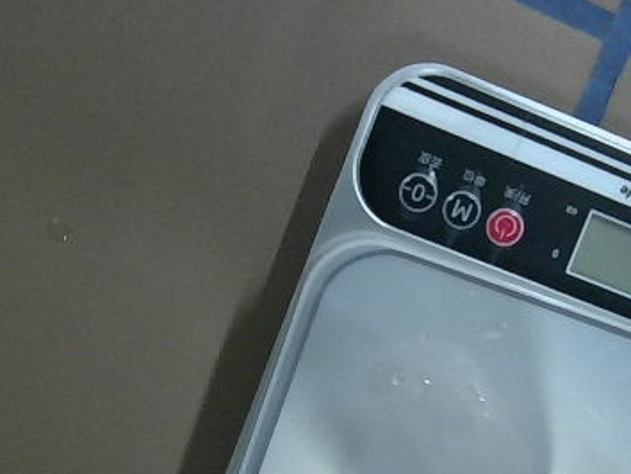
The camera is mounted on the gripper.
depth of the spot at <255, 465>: 240 mm
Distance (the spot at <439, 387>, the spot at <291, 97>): 102 mm
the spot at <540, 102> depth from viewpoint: 271 mm
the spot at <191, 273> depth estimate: 269 mm
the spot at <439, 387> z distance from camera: 241 mm
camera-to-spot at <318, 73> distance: 268 mm
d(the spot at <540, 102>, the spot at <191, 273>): 126 mm
